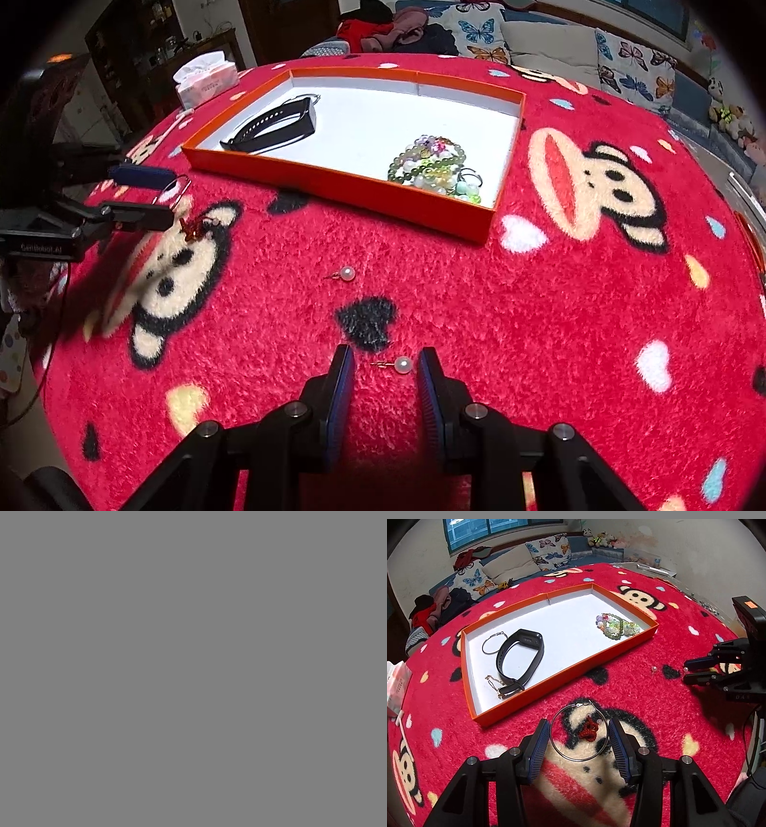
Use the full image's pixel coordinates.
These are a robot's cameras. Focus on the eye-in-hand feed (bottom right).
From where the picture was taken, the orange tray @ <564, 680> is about 17.7 centimeters away.
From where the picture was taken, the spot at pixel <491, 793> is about 10.6 centimeters away.
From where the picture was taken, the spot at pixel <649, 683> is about 18.6 centimeters away.
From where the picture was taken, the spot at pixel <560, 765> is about 13.0 centimeters away.
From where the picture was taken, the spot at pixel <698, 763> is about 11.5 centimeters away.
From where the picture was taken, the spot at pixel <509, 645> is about 21.5 centimeters away.
